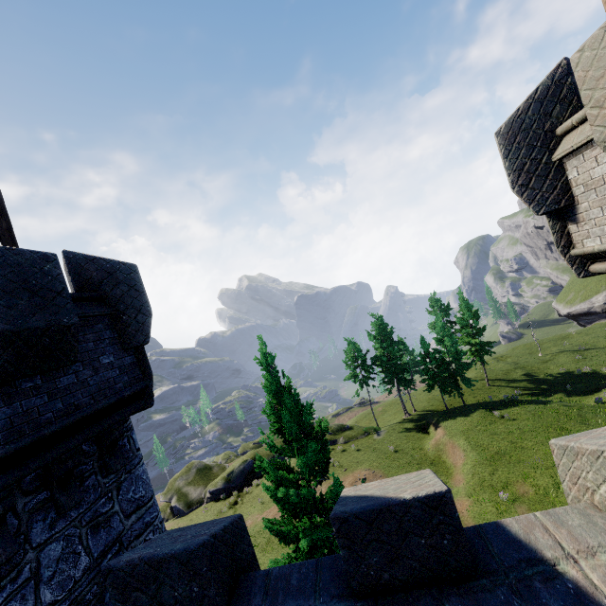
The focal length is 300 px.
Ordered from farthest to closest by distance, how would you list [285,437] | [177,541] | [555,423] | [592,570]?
[555,423], [285,437], [177,541], [592,570]

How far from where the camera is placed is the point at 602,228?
4859 mm

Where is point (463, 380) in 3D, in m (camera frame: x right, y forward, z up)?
(17.61, 33.25, -8.47)

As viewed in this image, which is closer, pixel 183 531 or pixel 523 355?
pixel 183 531

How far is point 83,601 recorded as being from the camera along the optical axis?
15.2 ft

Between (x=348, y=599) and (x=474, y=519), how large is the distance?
855 inches

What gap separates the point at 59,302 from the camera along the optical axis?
467 centimetres

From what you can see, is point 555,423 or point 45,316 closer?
point 45,316

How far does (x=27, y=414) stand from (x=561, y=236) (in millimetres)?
9202

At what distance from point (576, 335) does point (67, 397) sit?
63054 millimetres

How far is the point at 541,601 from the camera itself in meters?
2.84

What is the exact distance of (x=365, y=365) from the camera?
38.2 meters

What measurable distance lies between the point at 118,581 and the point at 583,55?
8.72 metres

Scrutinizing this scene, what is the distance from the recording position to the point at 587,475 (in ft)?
11.8

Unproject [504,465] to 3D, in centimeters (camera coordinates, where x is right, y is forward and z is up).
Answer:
(1475, 2222, -1191)

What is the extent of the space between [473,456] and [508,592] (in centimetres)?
2616

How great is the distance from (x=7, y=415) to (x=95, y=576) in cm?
313

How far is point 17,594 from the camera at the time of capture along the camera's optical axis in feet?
12.9

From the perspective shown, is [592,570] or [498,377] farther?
[498,377]

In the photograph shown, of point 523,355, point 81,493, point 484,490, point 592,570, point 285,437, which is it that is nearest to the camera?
point 592,570

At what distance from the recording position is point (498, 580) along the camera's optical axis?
10.3 feet

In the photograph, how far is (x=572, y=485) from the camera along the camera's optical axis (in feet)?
13.0

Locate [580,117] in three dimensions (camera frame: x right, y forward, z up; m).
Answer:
(4.27, 4.65, 2.84)
